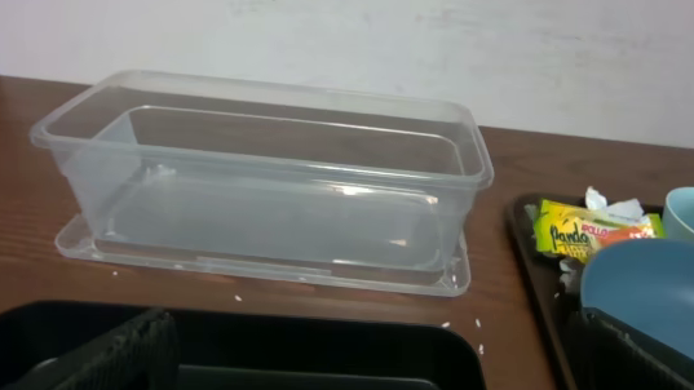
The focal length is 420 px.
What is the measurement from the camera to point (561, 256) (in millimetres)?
332

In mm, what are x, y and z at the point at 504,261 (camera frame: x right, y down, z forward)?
(139, 59, 364)

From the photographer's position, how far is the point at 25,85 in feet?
1.979

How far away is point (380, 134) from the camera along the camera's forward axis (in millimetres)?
384

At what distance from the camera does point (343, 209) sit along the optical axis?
1.001 feet

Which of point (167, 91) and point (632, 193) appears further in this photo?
point (632, 193)

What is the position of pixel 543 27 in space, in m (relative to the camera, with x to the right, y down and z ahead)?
(0.256, -0.218, 0.525)

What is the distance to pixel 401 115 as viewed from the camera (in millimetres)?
369

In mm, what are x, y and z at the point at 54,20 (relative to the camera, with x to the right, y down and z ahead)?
(-390, -235, 572)

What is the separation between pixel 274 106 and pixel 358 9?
0.751 feet

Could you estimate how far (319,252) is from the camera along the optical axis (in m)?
0.336

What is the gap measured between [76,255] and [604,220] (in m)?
0.433

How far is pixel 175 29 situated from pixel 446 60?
1.203 ft

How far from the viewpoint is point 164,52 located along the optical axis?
22.97 inches

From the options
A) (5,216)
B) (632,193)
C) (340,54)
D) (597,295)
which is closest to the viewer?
(597,295)

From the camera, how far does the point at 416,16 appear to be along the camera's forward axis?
53.0 cm

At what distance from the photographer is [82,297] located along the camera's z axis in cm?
30.7

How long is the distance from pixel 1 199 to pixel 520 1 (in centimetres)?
59.8

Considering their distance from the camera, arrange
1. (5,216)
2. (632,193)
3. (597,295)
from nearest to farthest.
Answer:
(597,295)
(5,216)
(632,193)

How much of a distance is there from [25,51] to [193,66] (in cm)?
23.5

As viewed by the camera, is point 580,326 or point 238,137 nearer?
point 580,326

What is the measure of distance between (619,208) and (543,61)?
267 millimetres
